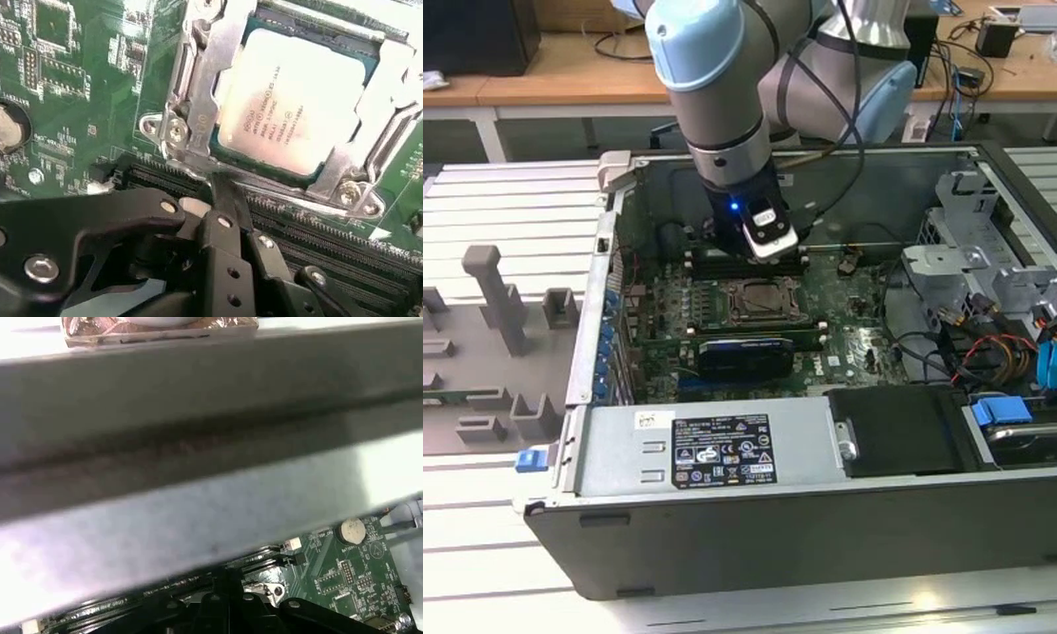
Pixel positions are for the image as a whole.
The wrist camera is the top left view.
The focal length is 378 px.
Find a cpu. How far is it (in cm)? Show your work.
Position in the image: (302, 104)
Endpoints: (231, 84), (355, 127)
Span in the image = sqrt((355 - 231)^2 + (127 - 84)^2) = 131 px
True span: about 4.5 cm
Distance = focal length * true span / span in the image = 378 * 4.5 / 131 = 13.0 cm
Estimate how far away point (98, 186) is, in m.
0.159
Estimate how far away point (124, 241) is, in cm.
10.6
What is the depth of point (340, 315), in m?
0.109
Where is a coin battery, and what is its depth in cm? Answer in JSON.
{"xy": [6, 126], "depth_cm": 16.9}
